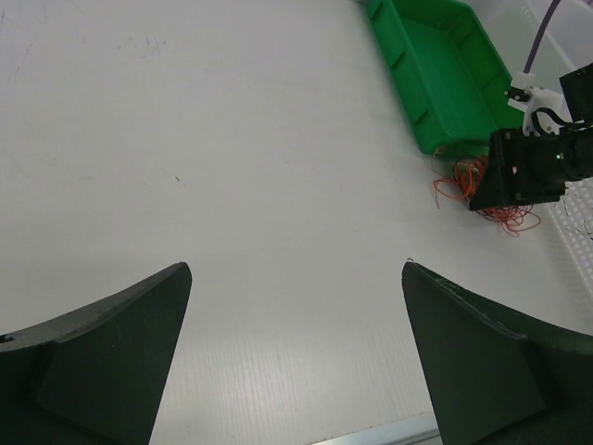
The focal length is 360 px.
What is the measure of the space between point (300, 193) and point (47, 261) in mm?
263

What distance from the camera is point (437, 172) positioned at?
55.7cm

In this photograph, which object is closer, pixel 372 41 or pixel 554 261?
pixel 554 261

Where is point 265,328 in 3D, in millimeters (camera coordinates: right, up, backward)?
(-32, -97, -351)

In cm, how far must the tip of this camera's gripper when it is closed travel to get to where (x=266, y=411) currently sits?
22.5

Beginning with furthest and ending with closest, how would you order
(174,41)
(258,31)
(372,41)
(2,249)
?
(372,41) → (258,31) → (174,41) → (2,249)

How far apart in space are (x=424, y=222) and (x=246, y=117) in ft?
0.904

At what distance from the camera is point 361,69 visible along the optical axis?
1.966 feet

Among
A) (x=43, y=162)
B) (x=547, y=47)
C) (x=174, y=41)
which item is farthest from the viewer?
(x=547, y=47)

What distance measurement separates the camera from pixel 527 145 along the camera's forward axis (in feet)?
1.469

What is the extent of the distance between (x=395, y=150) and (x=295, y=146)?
166 millimetres

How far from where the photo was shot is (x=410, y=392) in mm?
381

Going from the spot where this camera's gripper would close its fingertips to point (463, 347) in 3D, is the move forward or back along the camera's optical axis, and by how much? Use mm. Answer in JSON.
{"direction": "back", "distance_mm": 55}

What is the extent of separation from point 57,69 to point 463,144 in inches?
20.87

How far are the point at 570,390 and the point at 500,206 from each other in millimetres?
489

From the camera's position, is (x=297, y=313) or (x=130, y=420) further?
(x=297, y=313)

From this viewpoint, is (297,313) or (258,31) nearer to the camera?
(297,313)

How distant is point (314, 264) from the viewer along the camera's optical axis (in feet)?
1.321

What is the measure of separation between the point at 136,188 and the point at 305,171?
197 mm

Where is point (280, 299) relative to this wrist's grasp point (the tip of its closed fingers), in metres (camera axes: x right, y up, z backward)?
(-0.017, -0.055, -0.220)

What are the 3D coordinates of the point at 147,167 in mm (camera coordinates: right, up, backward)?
(-157, 63, -377)

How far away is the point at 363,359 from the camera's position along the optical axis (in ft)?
1.236

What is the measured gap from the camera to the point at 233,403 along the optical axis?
31.2 centimetres

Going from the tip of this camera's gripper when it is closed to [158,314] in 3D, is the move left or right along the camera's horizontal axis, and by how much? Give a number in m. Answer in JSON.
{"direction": "left", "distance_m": 0.043}

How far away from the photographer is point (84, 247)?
0.321 metres

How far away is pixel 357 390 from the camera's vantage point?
1.179ft

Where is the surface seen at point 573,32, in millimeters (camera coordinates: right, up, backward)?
(606, 431, -795)
